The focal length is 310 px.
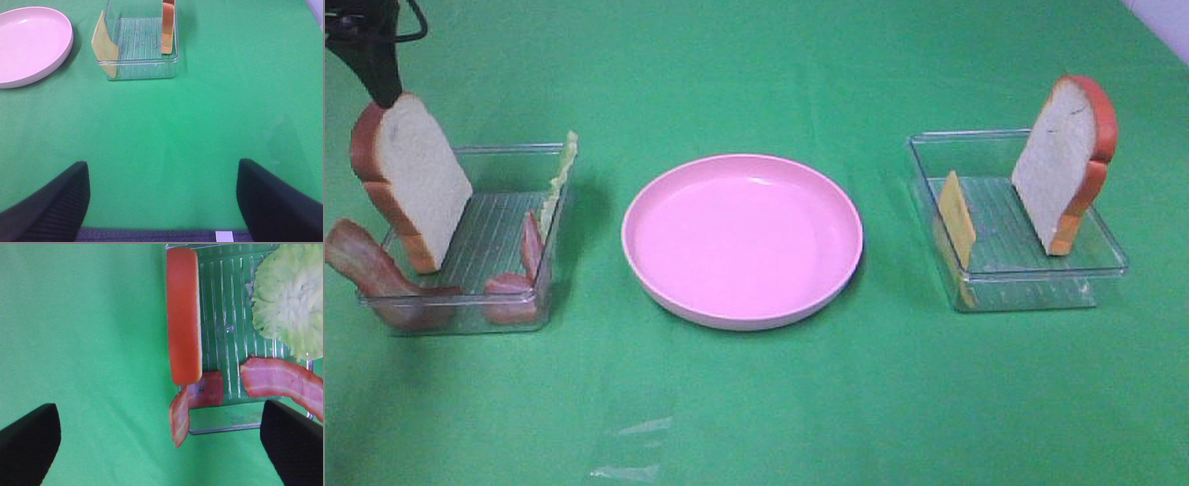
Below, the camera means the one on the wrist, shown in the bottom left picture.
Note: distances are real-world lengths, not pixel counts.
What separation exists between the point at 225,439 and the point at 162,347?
0.391ft

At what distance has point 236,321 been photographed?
0.300 metres

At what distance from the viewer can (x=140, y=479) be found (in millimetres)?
339

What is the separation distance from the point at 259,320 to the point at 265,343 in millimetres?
24

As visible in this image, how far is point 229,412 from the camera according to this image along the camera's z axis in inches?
12.59

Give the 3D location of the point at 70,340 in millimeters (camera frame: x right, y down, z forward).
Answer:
(-91, -23, 310)

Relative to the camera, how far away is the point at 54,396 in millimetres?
322

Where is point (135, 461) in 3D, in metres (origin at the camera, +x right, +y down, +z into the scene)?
(-0.028, 0.107, 0.335)

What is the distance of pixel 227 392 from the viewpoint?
0.315 meters

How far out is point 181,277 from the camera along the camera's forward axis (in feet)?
0.570

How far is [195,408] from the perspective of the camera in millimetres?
318

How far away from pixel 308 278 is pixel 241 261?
0.061 m

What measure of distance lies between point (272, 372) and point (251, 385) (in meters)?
0.024

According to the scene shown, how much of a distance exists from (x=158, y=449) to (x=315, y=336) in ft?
0.626

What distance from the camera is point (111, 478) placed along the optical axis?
34.0cm

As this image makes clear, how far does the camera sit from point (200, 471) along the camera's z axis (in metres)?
0.336

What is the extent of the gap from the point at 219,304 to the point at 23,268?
193mm

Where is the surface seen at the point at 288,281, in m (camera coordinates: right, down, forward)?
(0.114, -0.072, 0.276)
